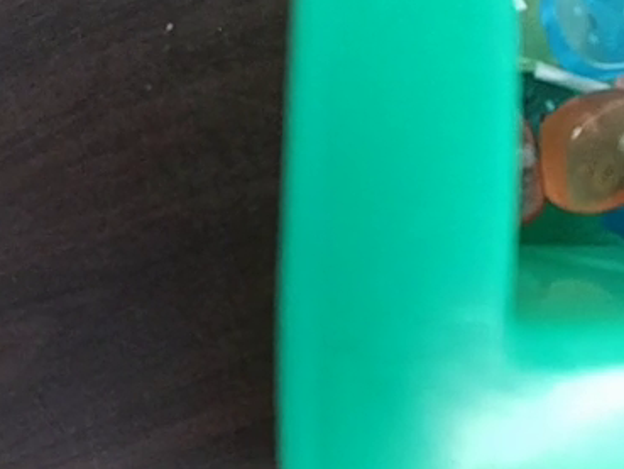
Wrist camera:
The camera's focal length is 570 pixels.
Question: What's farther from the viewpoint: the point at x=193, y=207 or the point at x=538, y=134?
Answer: the point at x=193, y=207

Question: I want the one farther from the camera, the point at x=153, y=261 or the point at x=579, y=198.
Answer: the point at x=153, y=261

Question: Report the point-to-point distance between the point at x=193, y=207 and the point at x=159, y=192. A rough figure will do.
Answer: approximately 8 mm

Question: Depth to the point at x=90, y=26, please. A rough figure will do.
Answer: approximately 118 mm

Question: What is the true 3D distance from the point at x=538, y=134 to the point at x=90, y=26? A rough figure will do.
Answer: approximately 99 mm

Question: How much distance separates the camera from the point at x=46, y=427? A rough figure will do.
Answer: approximately 125 mm

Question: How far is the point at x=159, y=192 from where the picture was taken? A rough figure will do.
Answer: approximately 121 mm

